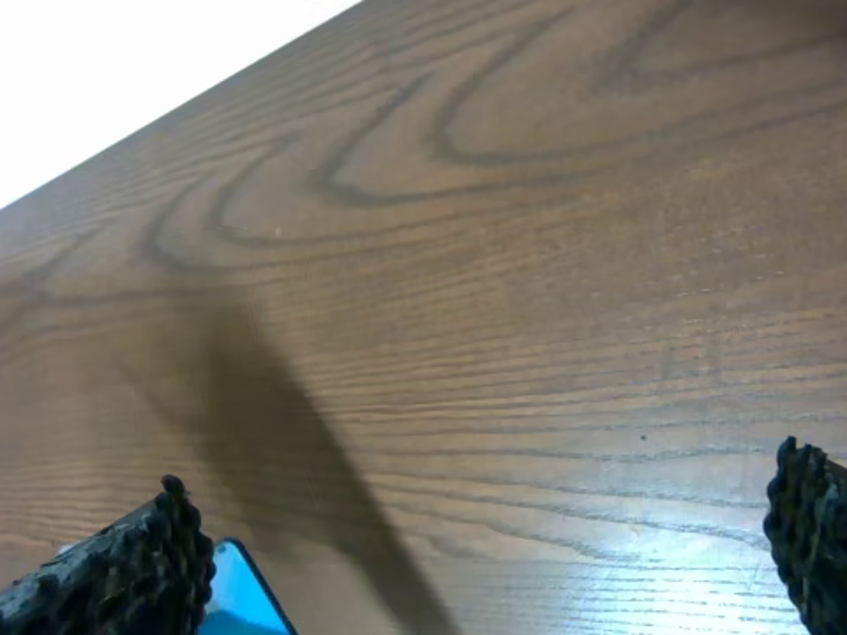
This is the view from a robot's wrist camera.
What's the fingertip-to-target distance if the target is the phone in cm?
around 27.1 centimetres
